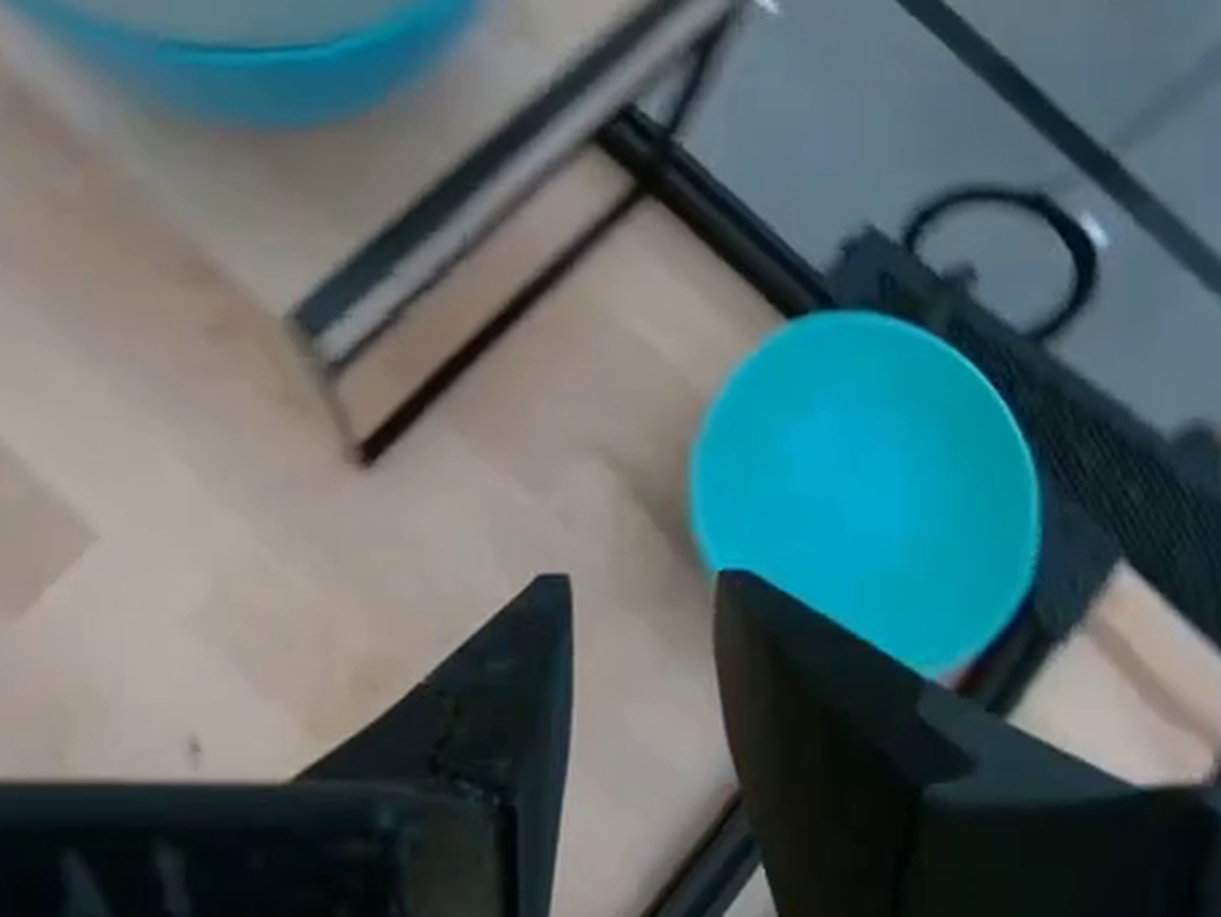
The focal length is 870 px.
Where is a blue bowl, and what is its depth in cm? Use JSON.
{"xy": [862, 494], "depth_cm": 40.0}
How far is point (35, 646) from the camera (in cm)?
35.7
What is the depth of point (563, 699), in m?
0.09
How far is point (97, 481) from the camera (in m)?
0.37
